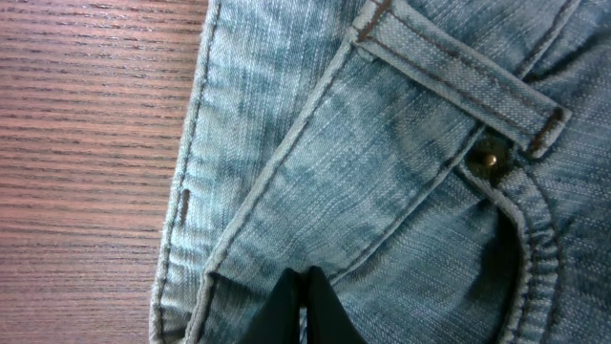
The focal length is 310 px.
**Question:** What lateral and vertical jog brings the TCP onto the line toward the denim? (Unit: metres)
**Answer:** right: 0.013 m and up: 0.057 m

